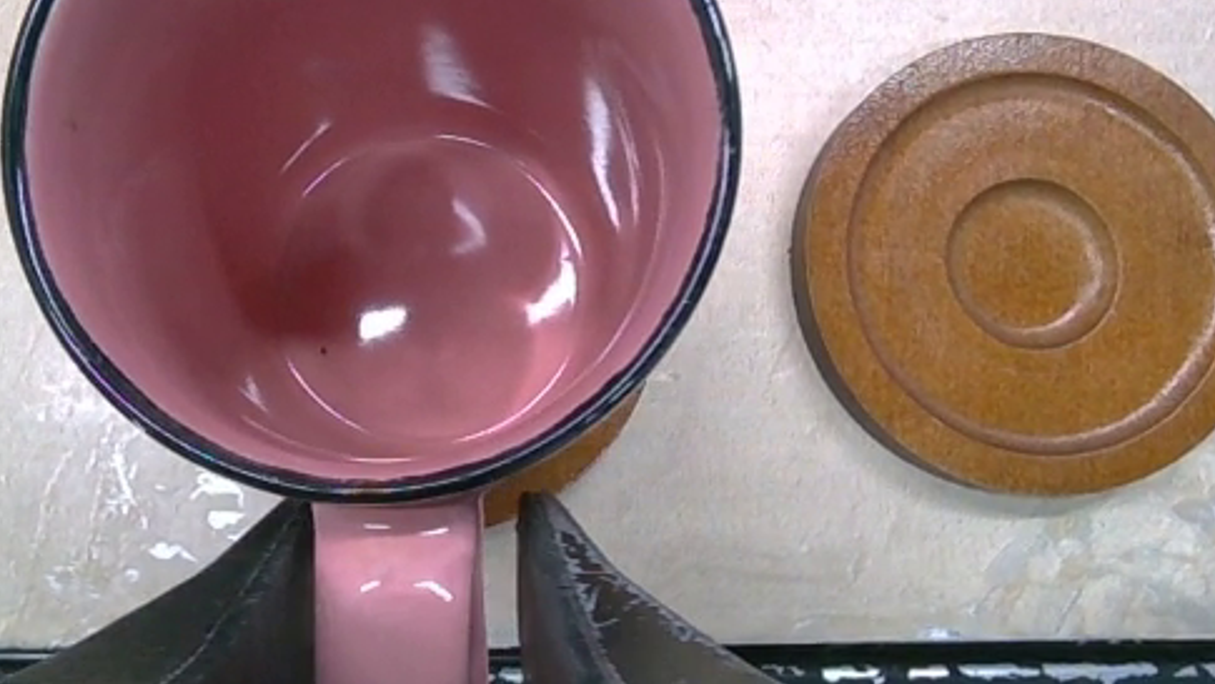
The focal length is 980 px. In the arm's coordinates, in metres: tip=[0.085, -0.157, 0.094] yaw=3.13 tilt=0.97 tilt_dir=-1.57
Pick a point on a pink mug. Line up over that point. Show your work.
Pink mug: at (374, 93)
Where the gripper would land: (419, 515)
Error right in the image ≈ -0.008 m
Error up in the image ≈ 0.066 m
Image right, in the arm's axes = (cos(yaw), sin(yaw)) = (cos(3.13), sin(3.13)) = (-1.000, 0.012)
Image up, in the arm's axes = (-sin(yaw), cos(yaw)) = (-0.012, -1.000)
Move = error right × image right + error up × image up = -0.008 × (-1.000, 0.012) + 0.066 × (-0.012, -1.000) = (0.007, -0.066) m
New position = tip + move = (0.085, -0.157) + (0.007, -0.066) = (0.092, -0.223) m
Length of the move = √(0.007² + (-0.066)²) = 0.066 m
Lined up before the move (within 0.02 m)? 0.066 ≥ 0.02, so no
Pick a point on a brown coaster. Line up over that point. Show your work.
Brown coaster: at (1030, 219)
Where the gripper would land: (419, 515)
Error right in the image ≈ 0.141 m
Error up in the image ≈ 0.069 m
Image right, in the arm's axes = (cos(yaw), sin(yaw)) = (cos(3.13), sin(3.13)) = (-1.000, 0.012)
Image up, in the arm's axes = (-sin(yaw), cos(yaw)) = (-0.012, -1.000)
Move = error right × image right + error up × image up = 0.141 × (-1.000, 0.012) + 0.069 × (-0.012, -1.000) = (-0.142, -0.067) m
New position = tip + move = (0.085, -0.157) + (-0.142, -0.067) = (-0.057, -0.224) m
Length of the move = √((-0.142)² + (-0.067)²) = 0.157 m
Lined up before the move (within 0.02 m)? 0.157 ≥ 0.02, so no
